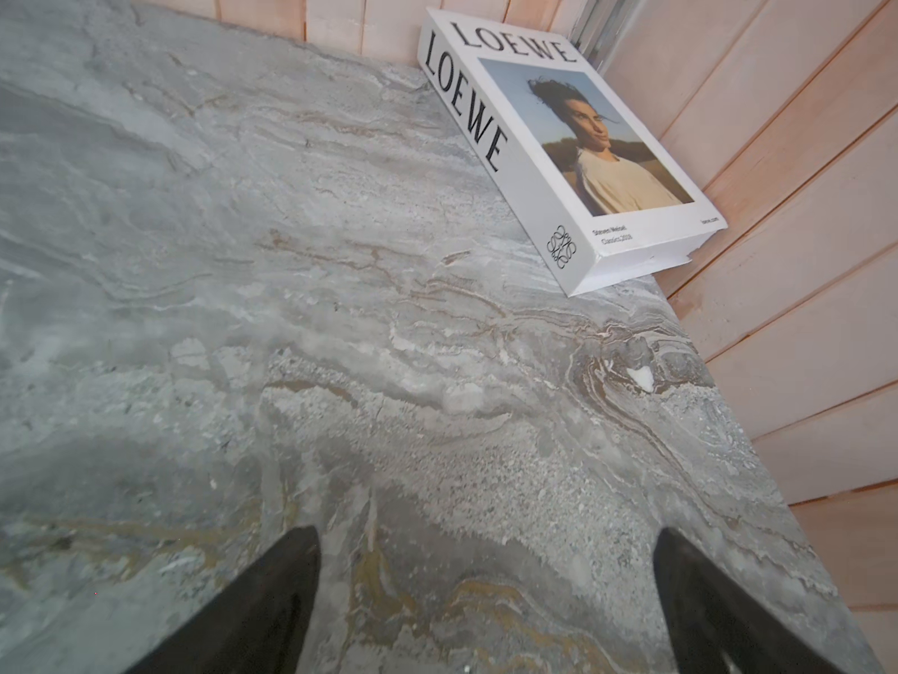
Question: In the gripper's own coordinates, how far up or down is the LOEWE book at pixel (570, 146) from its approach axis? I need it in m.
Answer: It's 0.077 m up in the gripper's frame.

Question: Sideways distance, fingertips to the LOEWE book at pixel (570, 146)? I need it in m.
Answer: Approximately 0.062 m to the right.

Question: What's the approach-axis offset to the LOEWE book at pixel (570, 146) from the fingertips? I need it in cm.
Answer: Still 26.3 cm.

